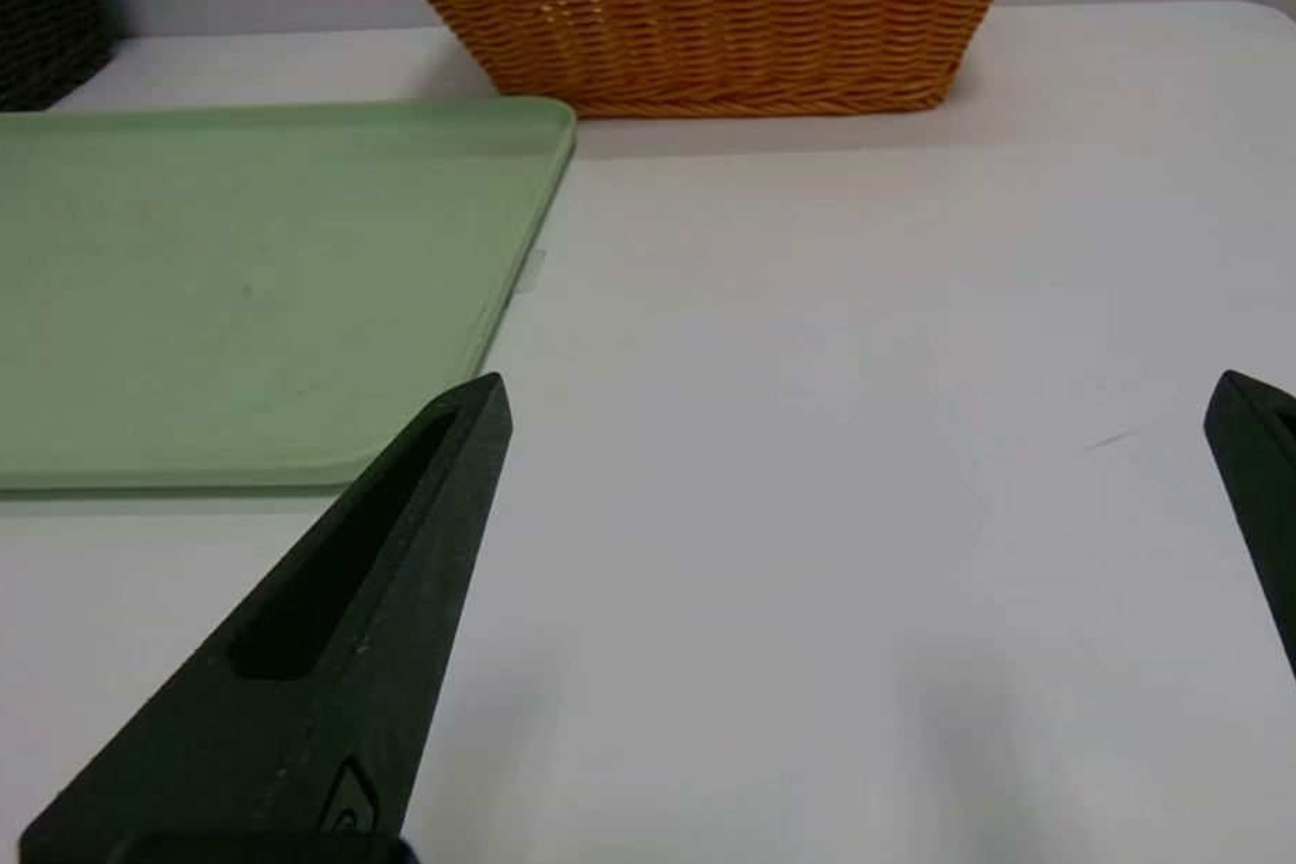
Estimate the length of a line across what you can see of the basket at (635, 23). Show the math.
Real span ≈ 24.2 cm
Opposite edges: (445, 23), (979, 23)
Apparent span = 979 - 445 = 534 px
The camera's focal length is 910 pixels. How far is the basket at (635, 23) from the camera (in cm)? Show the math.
Depth = focal length * real span / apparent span = 910 * 24.2 / 534 = 41.2 cm
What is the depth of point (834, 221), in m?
0.37
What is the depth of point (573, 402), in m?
0.29
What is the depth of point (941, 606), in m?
0.22
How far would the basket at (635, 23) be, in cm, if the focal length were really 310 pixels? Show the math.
Depth = focal length * real span / apparent span = 310 * 24.2 / 534 = 14.0 cm
